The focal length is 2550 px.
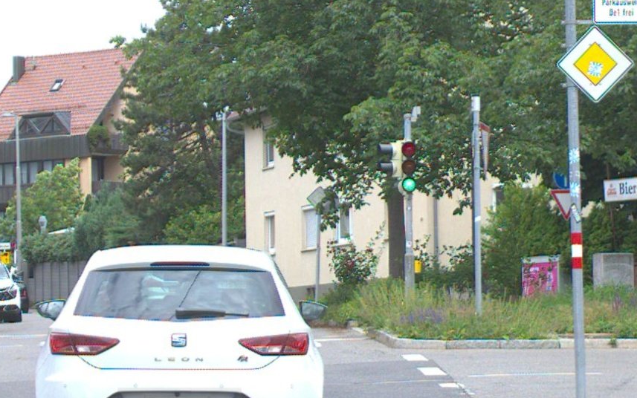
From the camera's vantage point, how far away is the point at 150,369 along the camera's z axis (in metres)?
14.4

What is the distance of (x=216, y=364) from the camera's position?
14.4 metres

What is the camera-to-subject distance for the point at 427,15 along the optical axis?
44.7 meters

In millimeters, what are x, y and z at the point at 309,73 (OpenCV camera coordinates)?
(-167, -2267, 46330)

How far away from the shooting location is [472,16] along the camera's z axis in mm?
45734

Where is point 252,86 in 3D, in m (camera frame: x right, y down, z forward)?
(-1.22, -2.05, 46.82)

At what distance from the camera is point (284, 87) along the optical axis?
46.5 metres

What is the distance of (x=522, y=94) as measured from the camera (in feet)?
130

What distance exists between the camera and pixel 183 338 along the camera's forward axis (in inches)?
567

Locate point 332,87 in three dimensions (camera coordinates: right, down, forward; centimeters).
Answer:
(26, -203, 4680)

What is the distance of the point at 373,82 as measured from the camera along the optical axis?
47.8 metres

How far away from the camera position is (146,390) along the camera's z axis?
14345 mm
